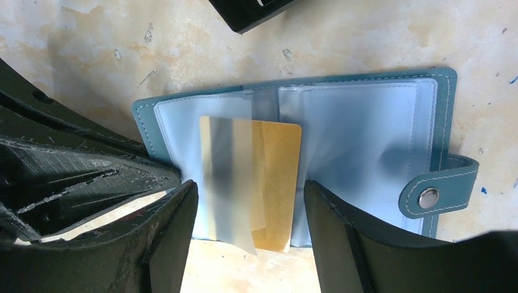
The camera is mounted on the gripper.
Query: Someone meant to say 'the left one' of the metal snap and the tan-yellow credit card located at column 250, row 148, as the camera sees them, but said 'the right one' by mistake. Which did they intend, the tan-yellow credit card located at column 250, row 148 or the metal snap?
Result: The tan-yellow credit card.
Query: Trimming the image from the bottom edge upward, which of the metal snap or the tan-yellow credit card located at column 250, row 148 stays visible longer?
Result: The tan-yellow credit card.
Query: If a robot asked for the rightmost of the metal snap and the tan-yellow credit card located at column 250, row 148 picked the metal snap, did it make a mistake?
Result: No.
